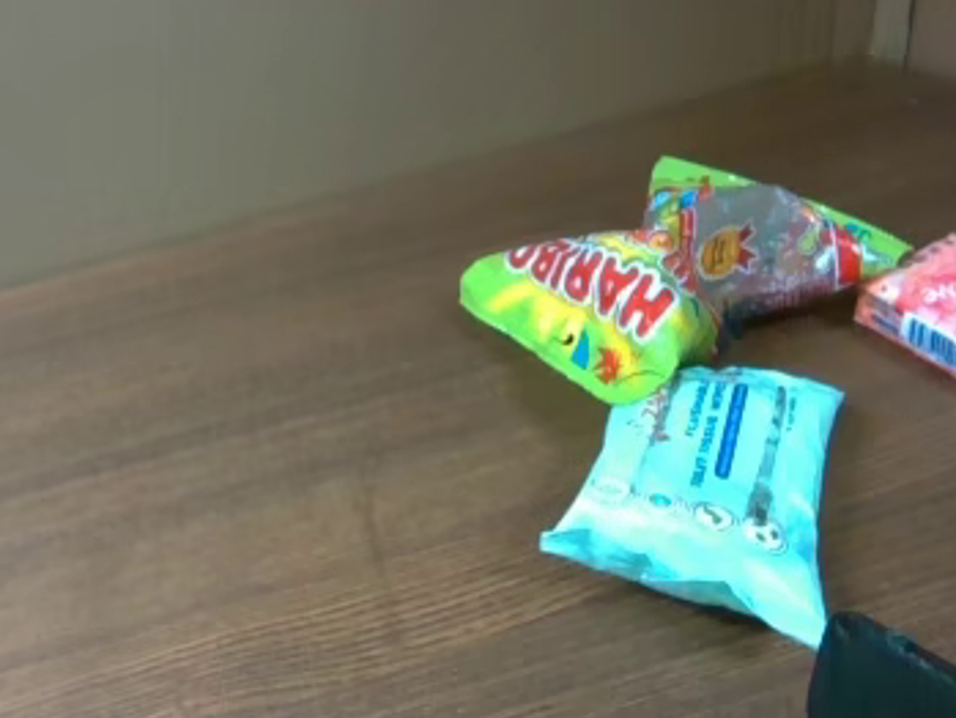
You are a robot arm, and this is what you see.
the candy bag seen at (x=694, y=516) L/R of the jaws = right
forward gap from fingertips along the tool axis to the candy bag seen at (x=694, y=516) (m) = 0.15
